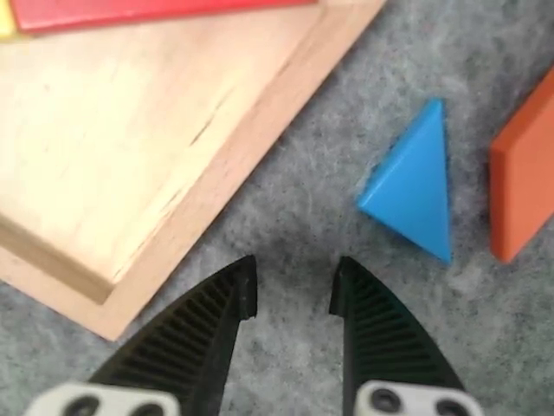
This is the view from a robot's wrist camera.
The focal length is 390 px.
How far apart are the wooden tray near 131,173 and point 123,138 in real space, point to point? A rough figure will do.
1cm
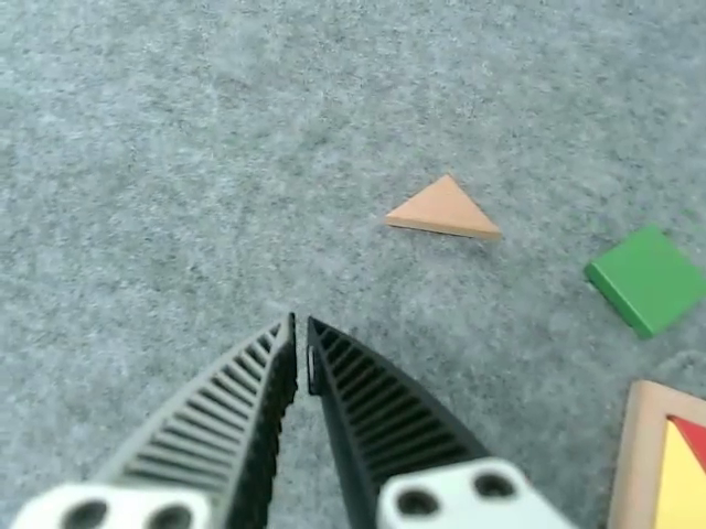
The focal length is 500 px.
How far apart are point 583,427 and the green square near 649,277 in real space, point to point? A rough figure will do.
6cm
